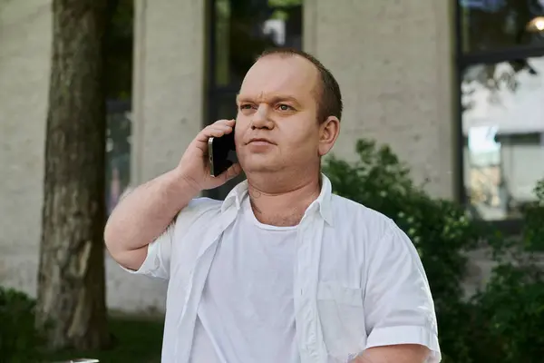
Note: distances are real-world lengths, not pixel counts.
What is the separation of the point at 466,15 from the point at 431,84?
83cm

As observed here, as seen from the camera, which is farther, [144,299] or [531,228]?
[144,299]

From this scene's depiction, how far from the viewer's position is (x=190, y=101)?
1608cm

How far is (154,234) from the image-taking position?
11.0 ft

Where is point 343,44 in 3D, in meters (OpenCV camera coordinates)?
(0.71, -1.37, 14.49)

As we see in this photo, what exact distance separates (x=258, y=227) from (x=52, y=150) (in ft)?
28.2

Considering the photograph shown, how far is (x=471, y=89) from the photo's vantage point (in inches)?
546

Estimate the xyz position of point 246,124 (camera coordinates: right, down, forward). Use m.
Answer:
(-0.06, -0.13, 3.22)

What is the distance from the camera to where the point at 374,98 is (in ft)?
46.3

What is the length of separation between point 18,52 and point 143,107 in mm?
2955

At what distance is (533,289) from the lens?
855 centimetres

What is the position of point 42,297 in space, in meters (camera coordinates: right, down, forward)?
(-1.82, 0.92, 11.50)

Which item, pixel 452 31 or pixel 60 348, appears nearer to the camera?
pixel 60 348

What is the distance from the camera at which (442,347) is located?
370 inches

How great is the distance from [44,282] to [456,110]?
174 inches

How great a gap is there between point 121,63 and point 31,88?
1.57 metres

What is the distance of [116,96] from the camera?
57.9ft

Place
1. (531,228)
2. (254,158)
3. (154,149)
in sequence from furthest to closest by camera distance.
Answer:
1. (154,149)
2. (531,228)
3. (254,158)

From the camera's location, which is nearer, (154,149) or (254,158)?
(254,158)

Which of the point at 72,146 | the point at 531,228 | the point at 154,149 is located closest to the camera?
the point at 531,228

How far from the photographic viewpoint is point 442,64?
1362 cm

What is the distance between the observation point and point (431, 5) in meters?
13.8

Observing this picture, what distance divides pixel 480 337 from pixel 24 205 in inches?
375
